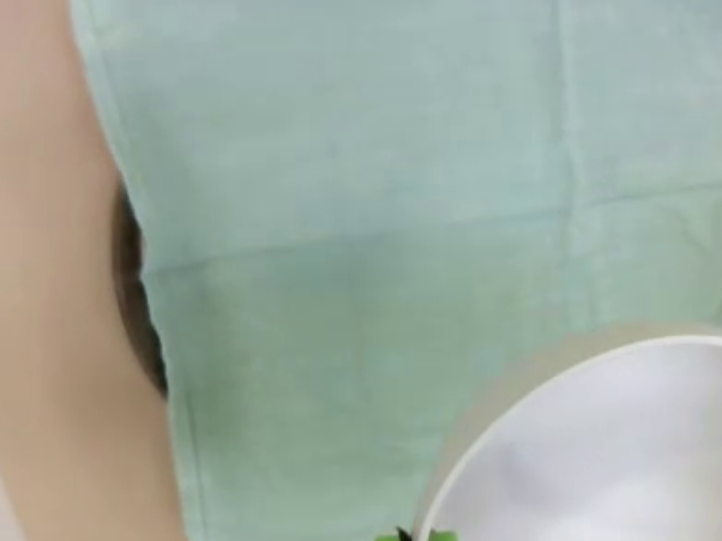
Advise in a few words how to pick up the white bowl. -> Grip its rim gently, keeping it level.
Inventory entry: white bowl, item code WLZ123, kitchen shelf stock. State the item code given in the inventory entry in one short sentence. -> The item code is WLZ123.
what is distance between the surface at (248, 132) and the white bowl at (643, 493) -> 208 mm
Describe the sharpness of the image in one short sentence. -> The image is soft and rather blurry.
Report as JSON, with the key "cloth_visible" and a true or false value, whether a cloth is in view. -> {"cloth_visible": true}
